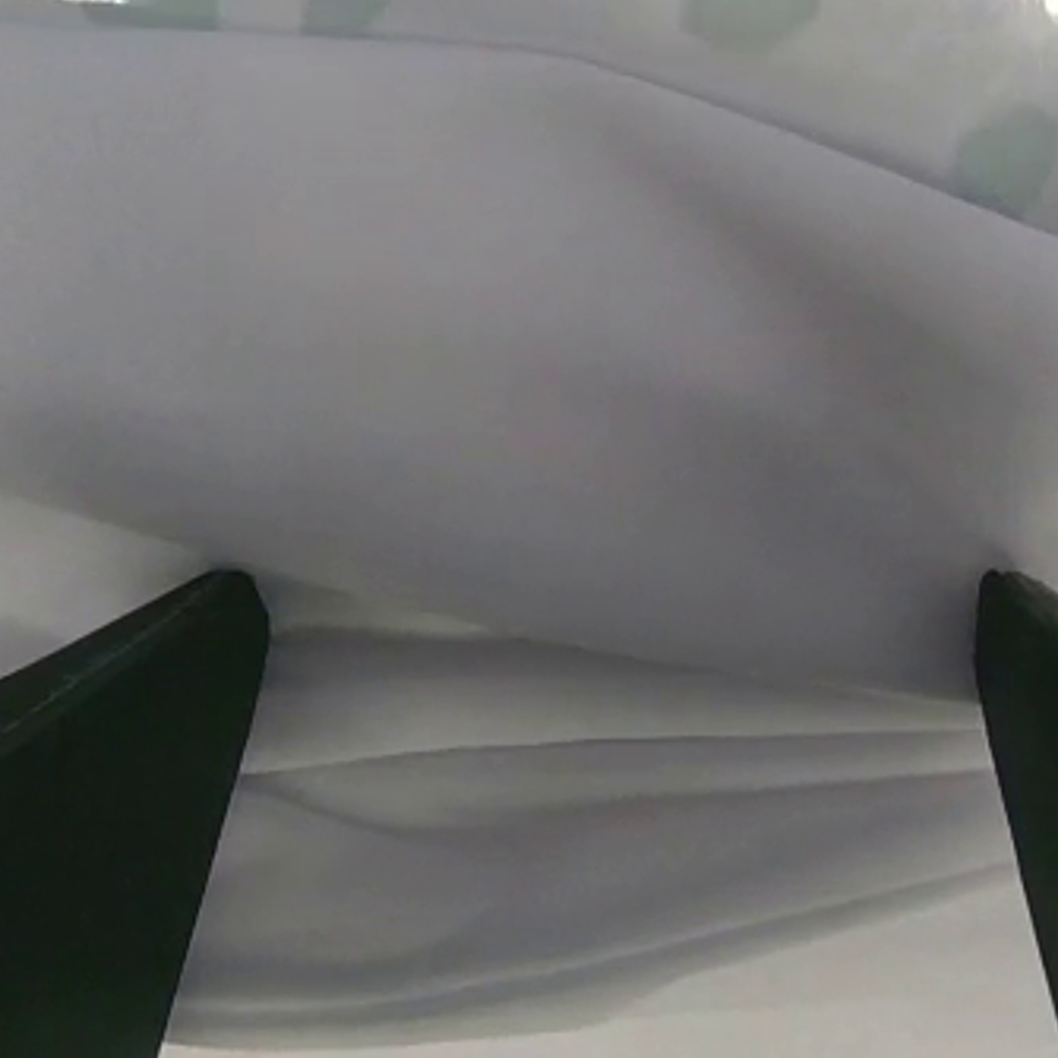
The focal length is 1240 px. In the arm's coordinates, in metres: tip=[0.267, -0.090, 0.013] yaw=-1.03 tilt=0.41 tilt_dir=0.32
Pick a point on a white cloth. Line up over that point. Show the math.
White cloth: pixel (551, 352)
Where the gripper would land: (612, 595)
Error right in the picture ≈ -0.007 m
Error up in the picture ≈ 0.032 m
Picture right, in the arm's axes = (cos(yaw), sin(yaw)) = (cos(-1.03), sin(-1.03)) = (0.515, -0.857)
Picture up, in the arm's axes = (-sin(yaw), cos(yaw)) = (0.857, 0.515)
Move = error right × picture right + error up × picture up = -0.007 × (0.515, -0.857) + 0.032 × (0.857, 0.515) = (0.024, 0.022) m
New position = tip + move = (0.267, -0.090) + (0.024, 0.022) = (0.291, -0.068) m
Distance to move = √(0.024² + 0.022²) = 0.033 m
Lined up before moving (within 0.02 m)? 0.033 ≥ 0.02, so no
